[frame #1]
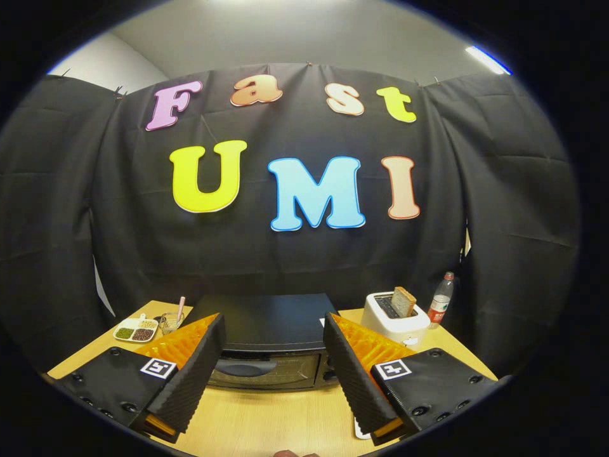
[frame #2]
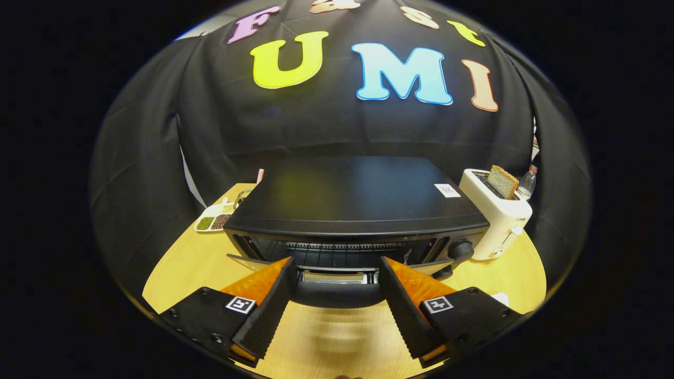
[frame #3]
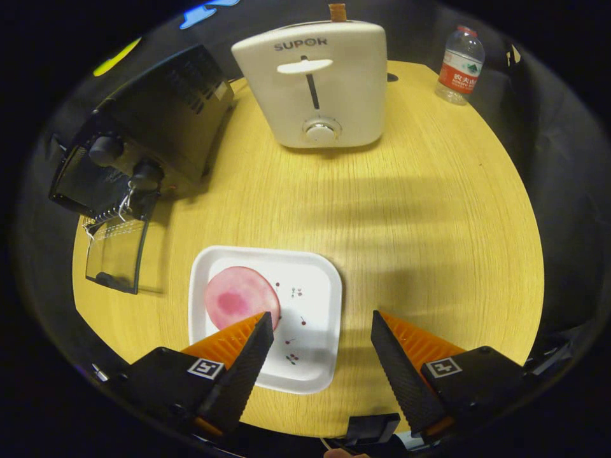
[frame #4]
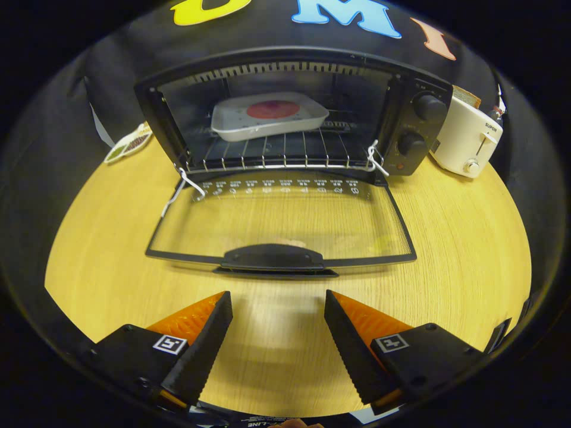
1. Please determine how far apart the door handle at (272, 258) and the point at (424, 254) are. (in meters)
Roughly 0.185 metres in a straight line.
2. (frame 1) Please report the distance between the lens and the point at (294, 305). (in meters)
Close to 0.438 metres.
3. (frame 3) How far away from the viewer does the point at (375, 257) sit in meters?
It's 0.166 metres away.
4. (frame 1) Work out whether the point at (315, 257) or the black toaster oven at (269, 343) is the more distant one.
The point at (315, 257) sits farther back.
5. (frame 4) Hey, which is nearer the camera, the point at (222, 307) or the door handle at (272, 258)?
The closer one is the point at (222, 307).
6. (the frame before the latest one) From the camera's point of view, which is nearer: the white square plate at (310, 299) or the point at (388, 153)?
the white square plate at (310, 299)
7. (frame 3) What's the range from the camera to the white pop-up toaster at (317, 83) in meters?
0.133 metres from the camera.
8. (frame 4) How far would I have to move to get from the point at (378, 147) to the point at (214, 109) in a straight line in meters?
I'd say 0.287 metres.
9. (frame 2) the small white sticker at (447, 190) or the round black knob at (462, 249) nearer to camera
The round black knob is closer.
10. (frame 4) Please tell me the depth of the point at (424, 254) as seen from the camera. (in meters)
0.184 metres or so.
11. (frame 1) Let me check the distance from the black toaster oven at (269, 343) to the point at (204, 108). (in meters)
1.020 metres or so.
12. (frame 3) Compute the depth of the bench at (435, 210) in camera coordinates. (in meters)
It's roughly 0.166 metres from the lens.
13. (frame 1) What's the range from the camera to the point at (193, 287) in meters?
That's 0.704 metres.
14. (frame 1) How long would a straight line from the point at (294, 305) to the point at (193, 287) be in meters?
About 0.504 metres.
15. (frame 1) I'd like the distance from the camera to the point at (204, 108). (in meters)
Somewhere near 0.691 metres.
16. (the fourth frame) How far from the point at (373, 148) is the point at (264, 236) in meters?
Somewhere around 0.174 metres.
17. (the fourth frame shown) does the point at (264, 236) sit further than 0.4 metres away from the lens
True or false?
false
